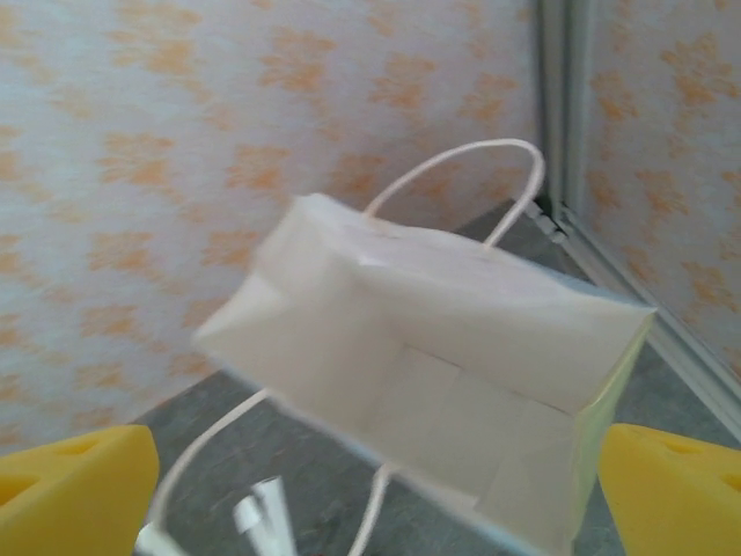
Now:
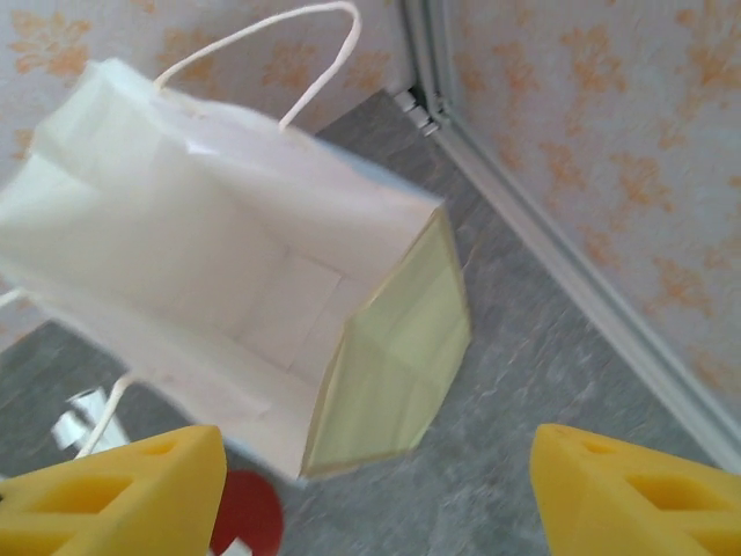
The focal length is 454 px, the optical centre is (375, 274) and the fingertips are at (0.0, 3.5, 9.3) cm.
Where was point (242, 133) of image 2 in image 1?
[433, 251]
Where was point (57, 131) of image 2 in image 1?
[268, 252]
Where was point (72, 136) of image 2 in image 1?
[277, 255]
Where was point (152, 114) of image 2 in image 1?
[337, 235]
